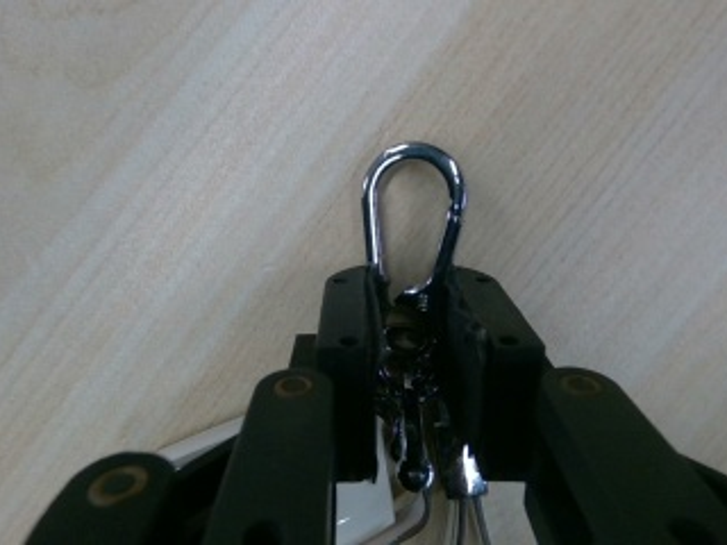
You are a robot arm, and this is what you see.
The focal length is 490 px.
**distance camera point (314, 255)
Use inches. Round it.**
4 in

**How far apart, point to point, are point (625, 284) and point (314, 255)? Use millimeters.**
70 mm

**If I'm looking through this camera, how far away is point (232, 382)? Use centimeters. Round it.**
12 cm

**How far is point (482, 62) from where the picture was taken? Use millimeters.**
102 mm

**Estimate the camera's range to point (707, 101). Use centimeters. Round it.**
10 cm

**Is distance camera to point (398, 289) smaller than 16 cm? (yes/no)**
yes

